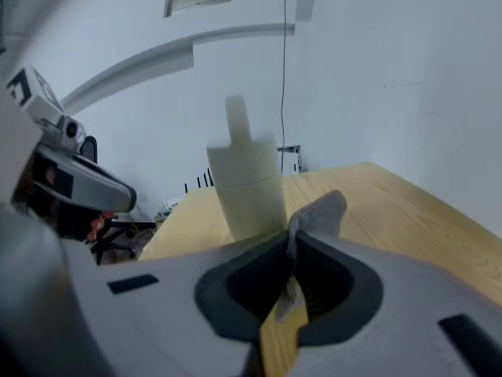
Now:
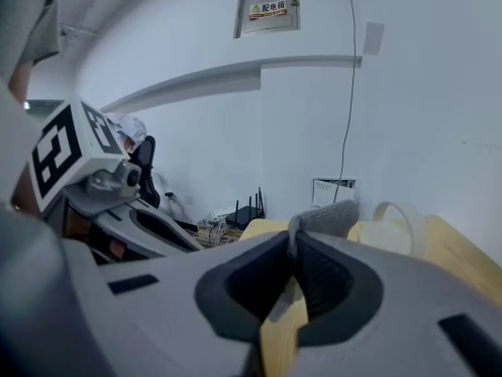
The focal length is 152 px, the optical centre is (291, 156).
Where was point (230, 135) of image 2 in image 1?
[170, 119]
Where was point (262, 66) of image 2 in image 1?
[194, 42]
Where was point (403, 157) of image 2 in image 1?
[336, 114]
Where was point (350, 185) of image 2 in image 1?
[296, 151]
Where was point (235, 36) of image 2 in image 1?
[166, 15]
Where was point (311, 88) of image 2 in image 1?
[245, 59]
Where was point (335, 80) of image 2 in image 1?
[269, 49]
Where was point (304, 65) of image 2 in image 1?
[237, 36]
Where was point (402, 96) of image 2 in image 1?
[330, 57]
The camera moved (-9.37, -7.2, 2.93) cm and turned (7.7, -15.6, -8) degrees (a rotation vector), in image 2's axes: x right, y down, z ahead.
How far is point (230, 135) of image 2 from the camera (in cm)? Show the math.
In image 1: (170, 119)
Lens distortion: too large to triangulate
Depth by eye ≈ 115.1 cm
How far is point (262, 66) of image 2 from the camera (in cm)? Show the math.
In image 1: (194, 42)
Lens distortion: too large to triangulate
Depth by eye ≈ 94.2 cm
